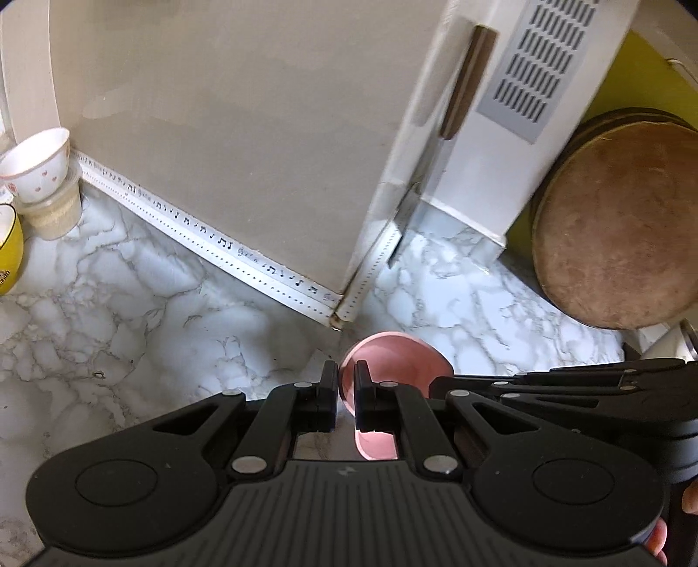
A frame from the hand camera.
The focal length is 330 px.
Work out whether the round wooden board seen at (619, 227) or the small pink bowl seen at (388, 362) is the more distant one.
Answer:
round wooden board
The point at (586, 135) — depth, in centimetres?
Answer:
27
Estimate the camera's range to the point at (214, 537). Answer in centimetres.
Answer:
4
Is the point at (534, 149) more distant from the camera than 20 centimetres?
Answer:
Yes.
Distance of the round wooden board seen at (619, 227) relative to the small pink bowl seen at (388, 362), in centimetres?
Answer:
39
